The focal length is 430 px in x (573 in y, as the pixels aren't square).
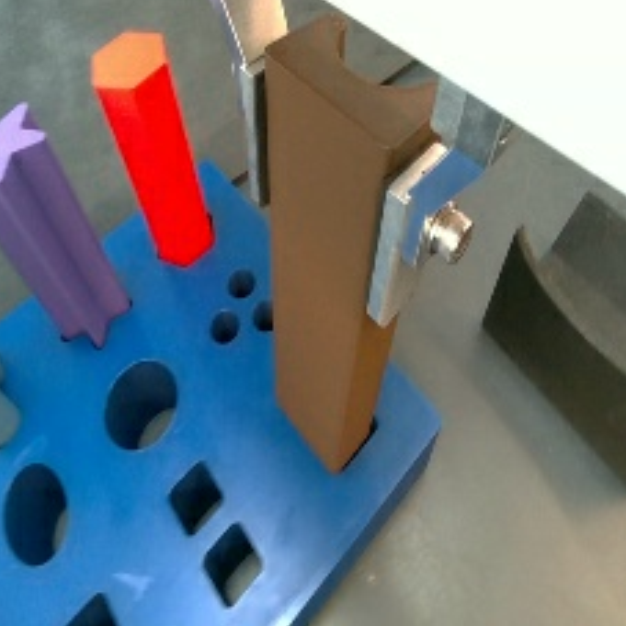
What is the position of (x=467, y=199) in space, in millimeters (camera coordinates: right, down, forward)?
(131, -72, 372)

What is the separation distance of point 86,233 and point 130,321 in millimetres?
55

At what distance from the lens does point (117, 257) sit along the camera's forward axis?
29.5 cm

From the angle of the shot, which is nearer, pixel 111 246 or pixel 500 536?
pixel 500 536

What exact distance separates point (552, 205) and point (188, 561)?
34.3cm

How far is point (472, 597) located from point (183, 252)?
0.234m

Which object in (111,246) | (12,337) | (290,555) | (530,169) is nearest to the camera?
(290,555)

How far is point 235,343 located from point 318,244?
0.418 feet

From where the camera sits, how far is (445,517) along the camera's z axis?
26.0 cm

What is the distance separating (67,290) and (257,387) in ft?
0.367

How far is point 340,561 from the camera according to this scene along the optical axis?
209mm

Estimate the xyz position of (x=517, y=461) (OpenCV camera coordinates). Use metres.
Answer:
(0.128, 0.070, 0.273)

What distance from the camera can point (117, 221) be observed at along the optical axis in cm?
35.0

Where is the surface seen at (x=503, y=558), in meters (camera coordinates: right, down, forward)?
(0.110, 0.106, 0.248)

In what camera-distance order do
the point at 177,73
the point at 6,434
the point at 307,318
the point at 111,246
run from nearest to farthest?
the point at 307,318 → the point at 6,434 → the point at 111,246 → the point at 177,73

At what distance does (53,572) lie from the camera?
207 mm

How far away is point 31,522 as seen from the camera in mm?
242

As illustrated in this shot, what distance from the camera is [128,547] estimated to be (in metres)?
0.211

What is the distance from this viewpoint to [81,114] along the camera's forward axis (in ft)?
1.087

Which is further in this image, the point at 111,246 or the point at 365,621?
the point at 111,246

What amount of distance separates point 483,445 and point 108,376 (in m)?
0.236

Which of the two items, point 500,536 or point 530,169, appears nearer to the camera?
point 500,536

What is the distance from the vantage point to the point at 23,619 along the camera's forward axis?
19.8cm
